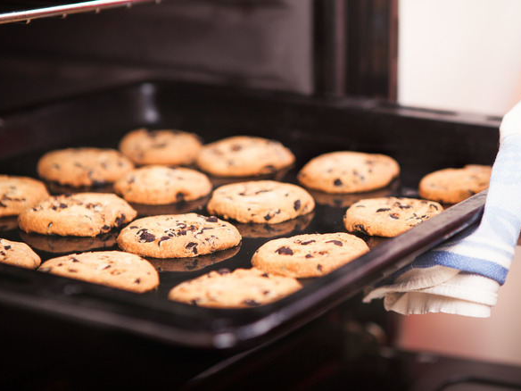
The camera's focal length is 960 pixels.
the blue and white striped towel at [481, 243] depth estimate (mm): 571
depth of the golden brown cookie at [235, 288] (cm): 54
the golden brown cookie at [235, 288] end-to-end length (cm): 7
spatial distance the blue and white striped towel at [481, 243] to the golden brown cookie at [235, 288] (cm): 15
